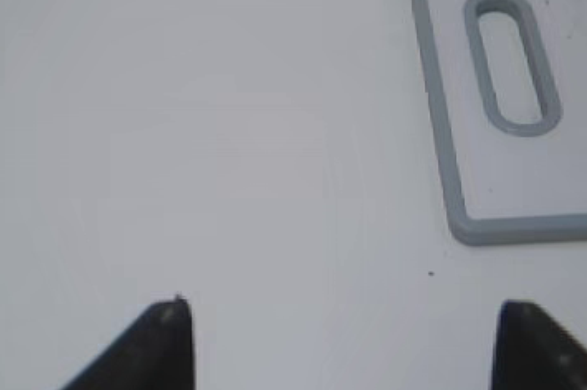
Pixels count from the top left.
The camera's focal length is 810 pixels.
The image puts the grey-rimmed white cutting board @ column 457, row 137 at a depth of 16.5 inches.
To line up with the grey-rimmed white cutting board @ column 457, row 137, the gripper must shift right.
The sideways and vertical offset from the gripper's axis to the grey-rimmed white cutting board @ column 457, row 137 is 2.5 inches right and 2.7 inches down.
